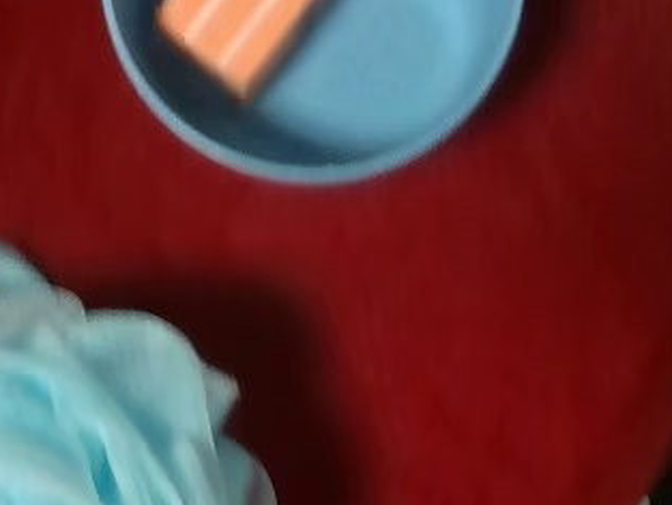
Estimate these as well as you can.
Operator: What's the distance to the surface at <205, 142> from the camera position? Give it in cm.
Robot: approximately 35.3 cm
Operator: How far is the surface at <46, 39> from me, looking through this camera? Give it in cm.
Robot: approximately 41.0 cm
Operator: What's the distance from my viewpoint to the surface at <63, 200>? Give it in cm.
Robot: approximately 40.7 cm
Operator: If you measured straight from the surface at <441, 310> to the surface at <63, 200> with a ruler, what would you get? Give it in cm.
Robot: approximately 12.3 cm
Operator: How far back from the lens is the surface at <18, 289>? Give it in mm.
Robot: approximately 397 mm
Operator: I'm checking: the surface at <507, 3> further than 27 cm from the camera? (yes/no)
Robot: yes
